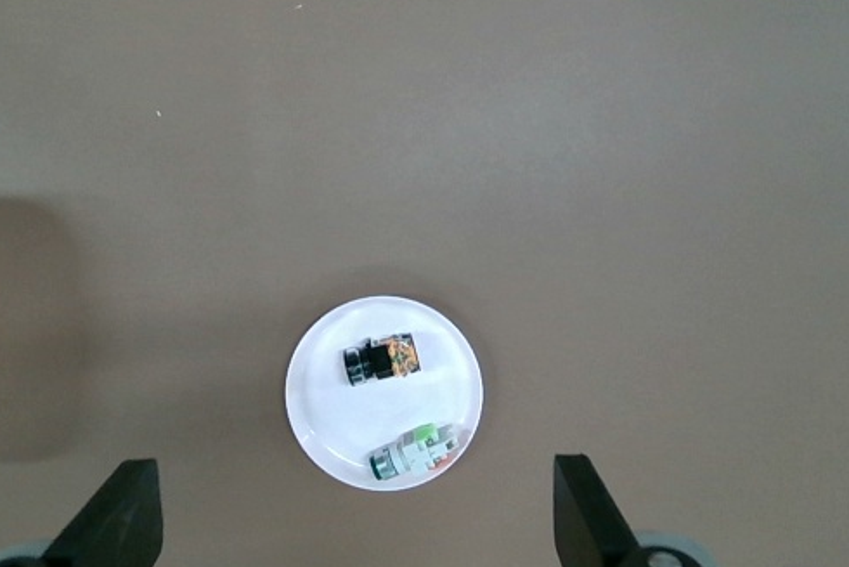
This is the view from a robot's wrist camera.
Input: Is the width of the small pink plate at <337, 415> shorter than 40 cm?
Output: Yes
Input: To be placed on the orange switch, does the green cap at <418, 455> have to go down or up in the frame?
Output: Up
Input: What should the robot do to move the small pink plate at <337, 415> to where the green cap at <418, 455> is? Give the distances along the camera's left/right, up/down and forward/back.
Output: Right by 7.7 cm; down by 2.8 cm; back by 3.0 cm
